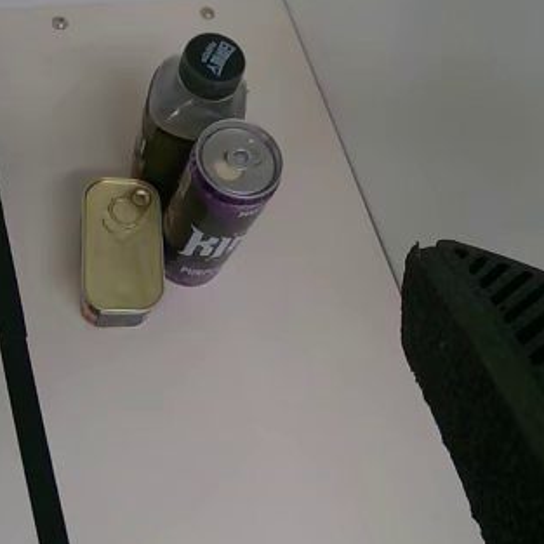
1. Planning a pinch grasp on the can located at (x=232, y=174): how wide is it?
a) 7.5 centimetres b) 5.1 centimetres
b) 5.1 centimetres
